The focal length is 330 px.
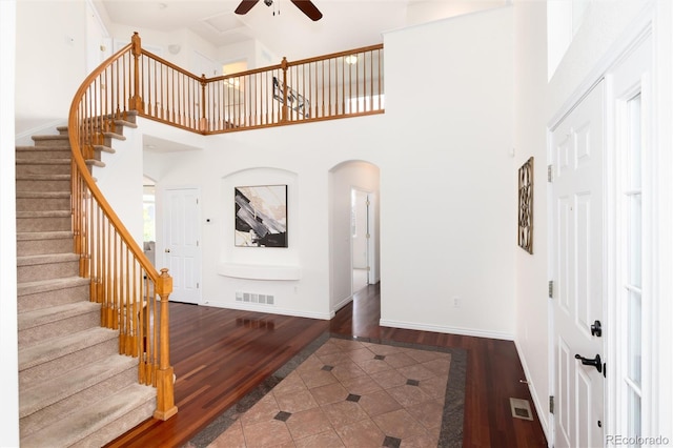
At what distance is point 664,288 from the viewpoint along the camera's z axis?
0.90m

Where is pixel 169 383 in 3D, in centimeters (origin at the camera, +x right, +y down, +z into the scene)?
(-133, 127, 265)

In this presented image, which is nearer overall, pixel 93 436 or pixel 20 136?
pixel 93 436

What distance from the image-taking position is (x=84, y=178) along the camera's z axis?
2924 millimetres

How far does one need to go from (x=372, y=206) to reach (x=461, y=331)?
4.09 meters

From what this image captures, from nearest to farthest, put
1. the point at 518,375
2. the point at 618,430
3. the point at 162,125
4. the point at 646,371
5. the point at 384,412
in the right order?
the point at 646,371 < the point at 618,430 < the point at 384,412 < the point at 518,375 < the point at 162,125

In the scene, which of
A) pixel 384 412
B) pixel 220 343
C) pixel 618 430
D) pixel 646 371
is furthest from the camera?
pixel 220 343

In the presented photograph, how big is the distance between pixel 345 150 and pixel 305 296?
2377 millimetres

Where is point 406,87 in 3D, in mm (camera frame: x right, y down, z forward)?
(980, -1909, 4652)

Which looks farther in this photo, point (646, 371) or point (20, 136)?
point (20, 136)

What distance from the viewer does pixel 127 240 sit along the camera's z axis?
8.84 ft

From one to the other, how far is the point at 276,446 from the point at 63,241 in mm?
2775

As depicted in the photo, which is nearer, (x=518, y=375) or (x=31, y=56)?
(x=518, y=375)

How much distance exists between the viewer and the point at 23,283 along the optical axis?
273 centimetres

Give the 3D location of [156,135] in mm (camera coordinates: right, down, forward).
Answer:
(-2713, -1337, 4992)

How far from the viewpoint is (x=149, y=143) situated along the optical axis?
214 inches

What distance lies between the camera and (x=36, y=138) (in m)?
4.32

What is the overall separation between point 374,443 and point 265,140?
459cm

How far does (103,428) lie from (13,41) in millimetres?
2401

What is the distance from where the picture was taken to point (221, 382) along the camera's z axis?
3.22 m

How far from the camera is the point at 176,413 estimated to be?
2.68 metres

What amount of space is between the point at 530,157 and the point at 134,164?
4.94 metres

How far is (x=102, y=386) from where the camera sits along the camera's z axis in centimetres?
248
